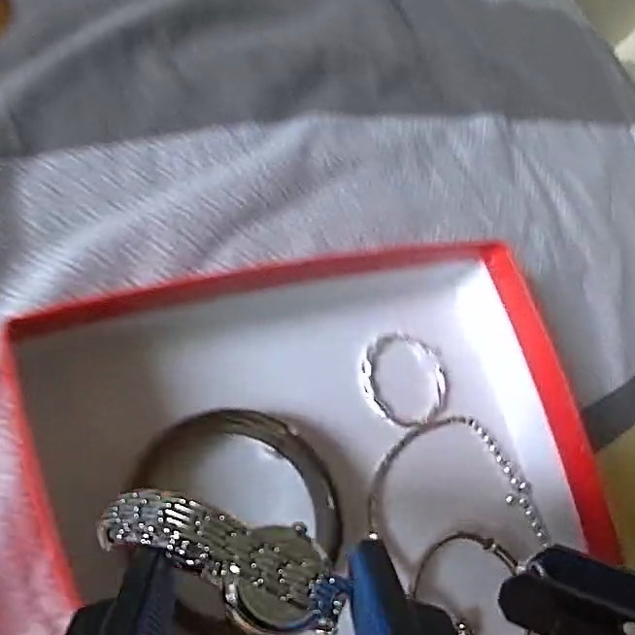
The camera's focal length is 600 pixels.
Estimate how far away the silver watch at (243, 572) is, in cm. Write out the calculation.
True size ≈ 5.1 cm
Edges: (97, 534), (342, 598)
Size in the image = √((342 - 97)² + (598 - 534)²) = 253 px
Distance = focal length · true size / size in the image = 600 · 5.1 / 253 = 12.1 cm
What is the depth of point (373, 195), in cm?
26.3
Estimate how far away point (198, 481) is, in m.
0.196
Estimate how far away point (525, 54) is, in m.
0.393
